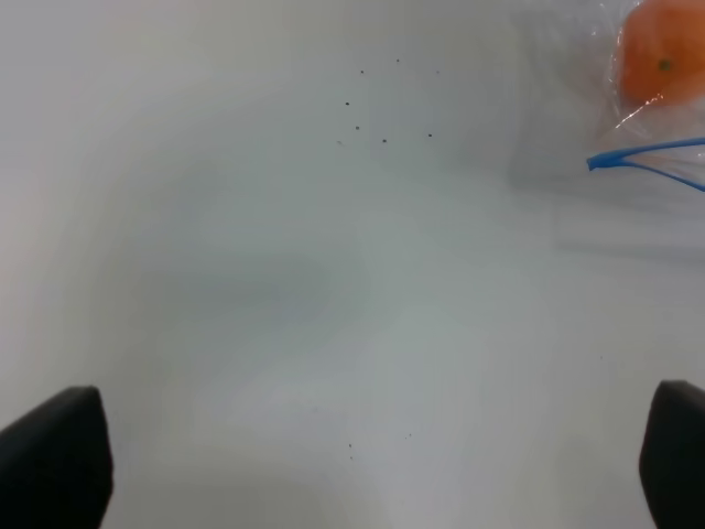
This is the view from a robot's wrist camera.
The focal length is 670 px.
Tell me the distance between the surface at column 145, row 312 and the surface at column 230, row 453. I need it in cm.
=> About 10.8 centimetres
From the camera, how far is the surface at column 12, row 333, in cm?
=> About 41.1 centimetres
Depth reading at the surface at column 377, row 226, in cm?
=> About 45.0 centimetres
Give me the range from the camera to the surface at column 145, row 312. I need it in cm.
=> About 42.0 centimetres
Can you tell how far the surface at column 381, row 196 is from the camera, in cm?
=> About 46.0 centimetres
